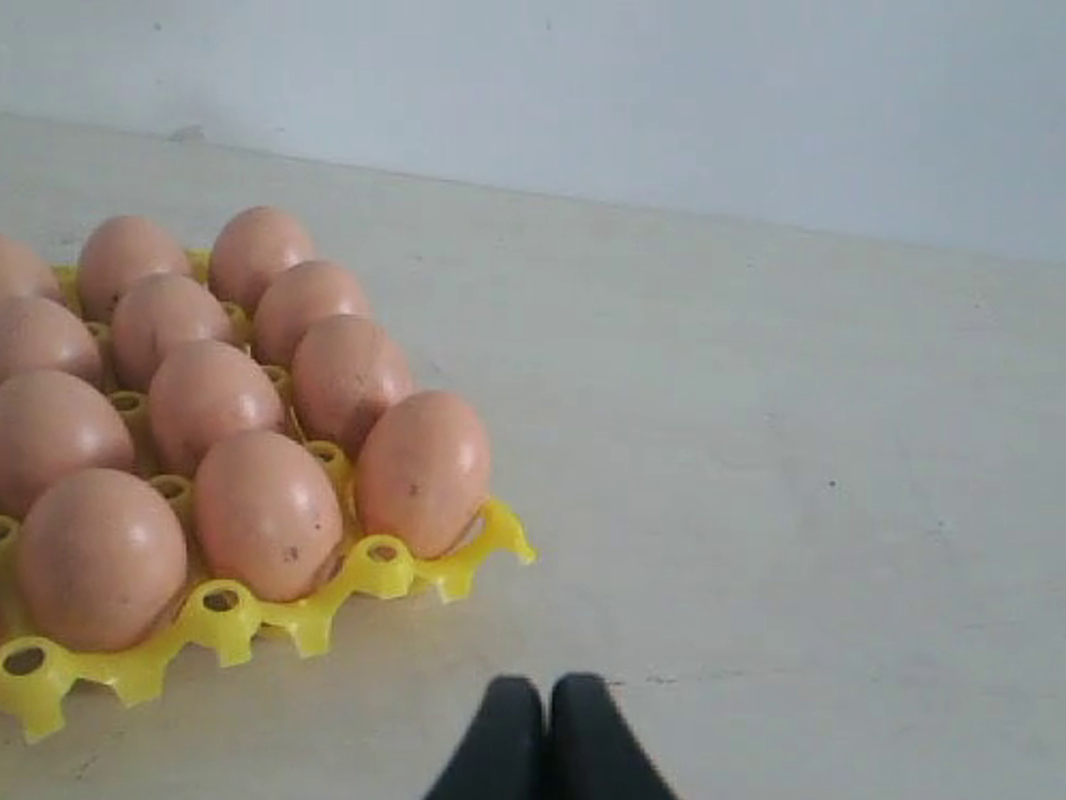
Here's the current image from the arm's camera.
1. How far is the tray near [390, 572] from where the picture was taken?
approx. 30 cm
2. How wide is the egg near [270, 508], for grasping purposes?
approx. 4 cm
